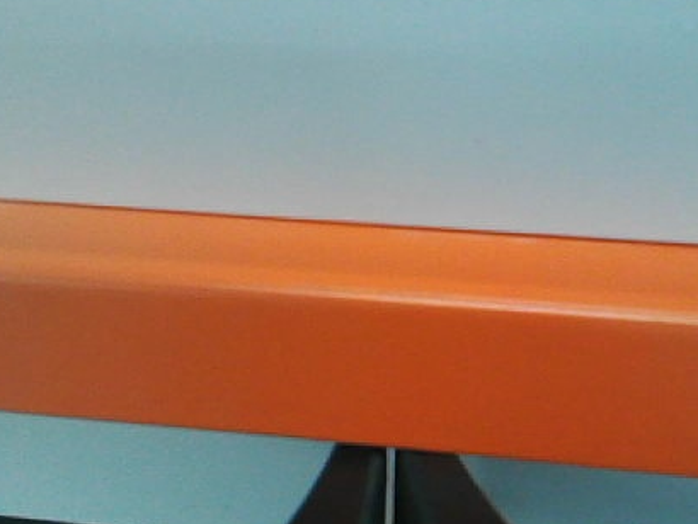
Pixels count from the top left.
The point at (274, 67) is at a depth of 4.4 inches.
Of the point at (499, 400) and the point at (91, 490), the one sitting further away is the point at (91, 490).
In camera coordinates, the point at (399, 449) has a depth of 4.4 inches.
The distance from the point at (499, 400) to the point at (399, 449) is 0.7 inches.
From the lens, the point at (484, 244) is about 4.5 inches away.
